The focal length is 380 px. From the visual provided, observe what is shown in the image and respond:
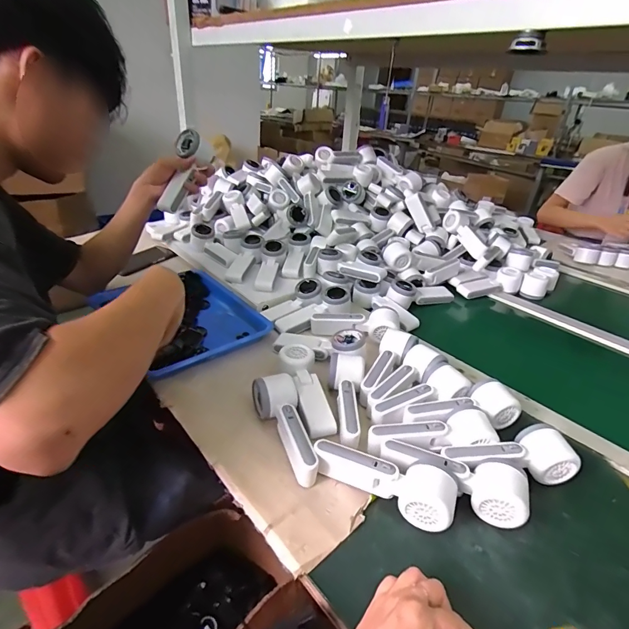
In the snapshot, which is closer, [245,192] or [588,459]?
[588,459]

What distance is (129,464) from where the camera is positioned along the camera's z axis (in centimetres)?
59.9

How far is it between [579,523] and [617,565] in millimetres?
48

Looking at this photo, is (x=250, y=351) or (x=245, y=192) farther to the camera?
(x=245, y=192)

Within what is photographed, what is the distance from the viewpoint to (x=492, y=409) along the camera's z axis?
1.768 ft

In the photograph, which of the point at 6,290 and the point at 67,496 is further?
the point at 67,496

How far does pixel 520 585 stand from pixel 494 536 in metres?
0.051

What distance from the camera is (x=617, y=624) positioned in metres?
0.359

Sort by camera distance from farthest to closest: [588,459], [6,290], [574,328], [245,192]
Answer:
[245,192]
[574,328]
[588,459]
[6,290]

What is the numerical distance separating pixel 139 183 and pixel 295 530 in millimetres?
697

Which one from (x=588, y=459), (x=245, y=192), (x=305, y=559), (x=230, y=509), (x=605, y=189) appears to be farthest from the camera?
(x=605, y=189)

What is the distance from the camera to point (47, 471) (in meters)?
0.286

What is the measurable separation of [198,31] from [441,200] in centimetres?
82.8

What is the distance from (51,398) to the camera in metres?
0.282

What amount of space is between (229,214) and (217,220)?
3.9cm

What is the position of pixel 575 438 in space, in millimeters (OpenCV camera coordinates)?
(382, 181, 560)

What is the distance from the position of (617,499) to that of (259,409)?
1.546ft

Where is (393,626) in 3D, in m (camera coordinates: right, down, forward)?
(0.063, 0.251, 0.307)

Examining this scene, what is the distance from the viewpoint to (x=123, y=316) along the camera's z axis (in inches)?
14.81

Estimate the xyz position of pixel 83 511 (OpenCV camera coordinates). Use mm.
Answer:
(-334, 285, 552)

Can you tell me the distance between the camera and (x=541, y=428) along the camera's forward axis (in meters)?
0.497

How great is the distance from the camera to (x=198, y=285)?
2.906ft

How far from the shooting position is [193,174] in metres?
0.770
